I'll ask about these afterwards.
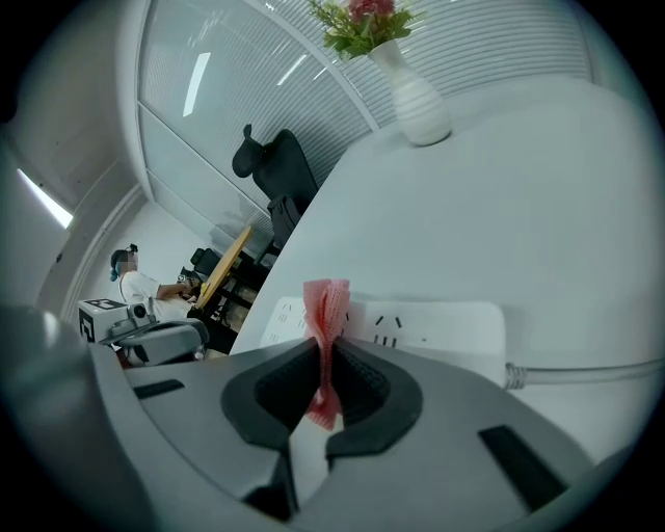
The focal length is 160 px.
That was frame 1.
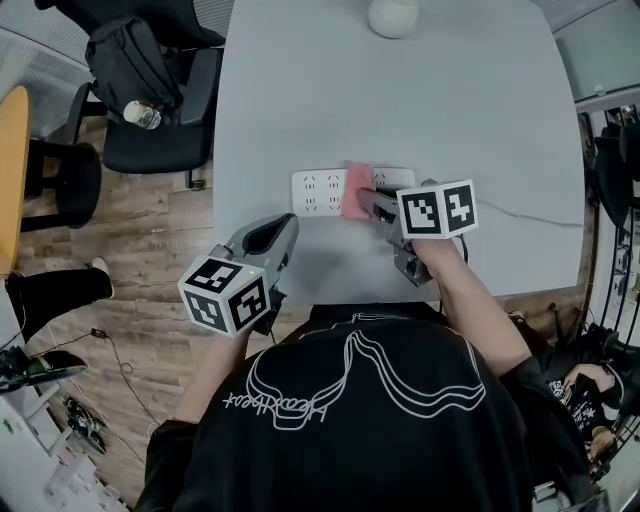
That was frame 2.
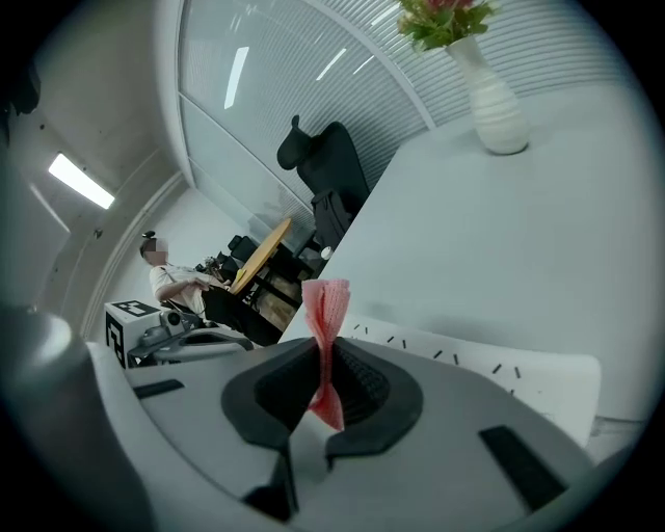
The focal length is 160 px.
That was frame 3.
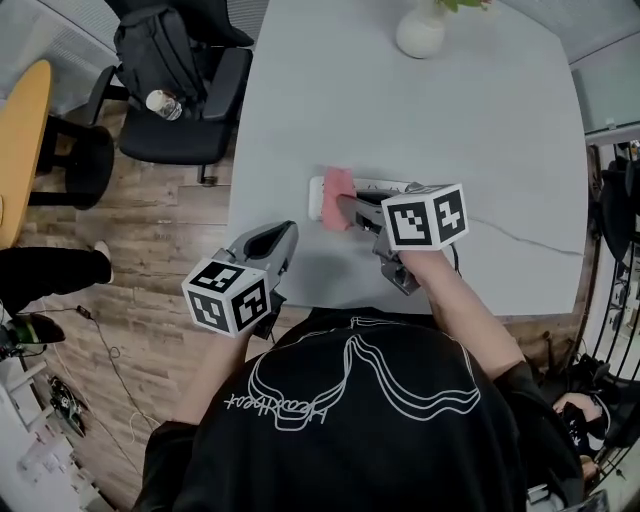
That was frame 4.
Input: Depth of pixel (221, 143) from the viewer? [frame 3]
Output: approx. 1201 mm
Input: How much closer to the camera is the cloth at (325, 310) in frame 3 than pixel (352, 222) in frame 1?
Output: 160 mm
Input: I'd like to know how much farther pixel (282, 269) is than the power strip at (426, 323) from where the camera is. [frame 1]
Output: approx. 233 mm
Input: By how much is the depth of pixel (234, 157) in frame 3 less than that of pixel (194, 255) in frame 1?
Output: 1271 mm
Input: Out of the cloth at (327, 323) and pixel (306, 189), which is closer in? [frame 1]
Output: the cloth at (327, 323)
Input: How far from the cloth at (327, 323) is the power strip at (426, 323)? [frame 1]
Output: approx. 72 mm
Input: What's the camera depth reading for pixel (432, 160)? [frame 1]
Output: approx. 211 mm
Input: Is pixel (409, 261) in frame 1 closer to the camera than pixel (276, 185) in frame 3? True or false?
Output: true
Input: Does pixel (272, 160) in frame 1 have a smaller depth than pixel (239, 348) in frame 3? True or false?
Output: false
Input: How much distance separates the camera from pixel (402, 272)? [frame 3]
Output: approx. 204 mm
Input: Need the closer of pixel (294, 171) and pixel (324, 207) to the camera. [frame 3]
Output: pixel (324, 207)
